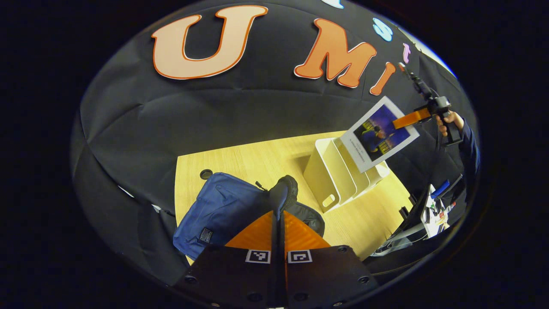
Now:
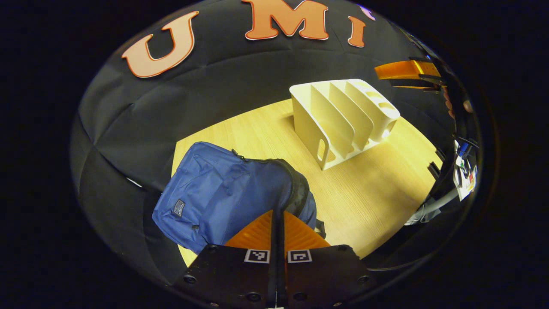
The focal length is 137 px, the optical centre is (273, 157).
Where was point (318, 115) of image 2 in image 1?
[326, 165]
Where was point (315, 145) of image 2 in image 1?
[322, 196]
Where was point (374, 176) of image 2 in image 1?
[359, 218]
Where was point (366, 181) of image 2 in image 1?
[353, 221]
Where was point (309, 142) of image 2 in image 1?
[317, 191]
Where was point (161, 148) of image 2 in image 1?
[160, 160]
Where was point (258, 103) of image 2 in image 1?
[271, 136]
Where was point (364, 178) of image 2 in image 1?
[352, 219]
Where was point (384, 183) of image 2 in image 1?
[365, 223]
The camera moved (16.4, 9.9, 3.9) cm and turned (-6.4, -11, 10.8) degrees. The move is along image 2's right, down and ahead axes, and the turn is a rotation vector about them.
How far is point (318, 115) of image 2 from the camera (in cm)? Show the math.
Match in image 1: (326, 165)
Lens distortion: too large to triangulate
Estimated depth ~ 46.0 cm
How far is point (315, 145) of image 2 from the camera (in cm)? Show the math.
Match in image 1: (322, 196)
Lens distortion: too large to triangulate
Estimated depth ~ 39.0 cm
